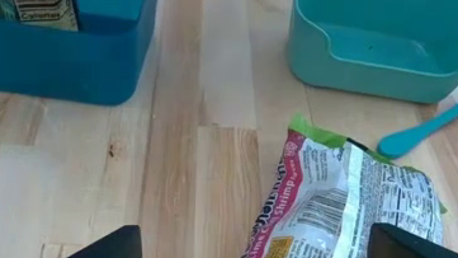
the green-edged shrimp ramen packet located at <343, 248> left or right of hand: right
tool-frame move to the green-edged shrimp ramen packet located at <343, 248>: 4.9 cm right, then 5.1 cm down, then 8.4 cm forward
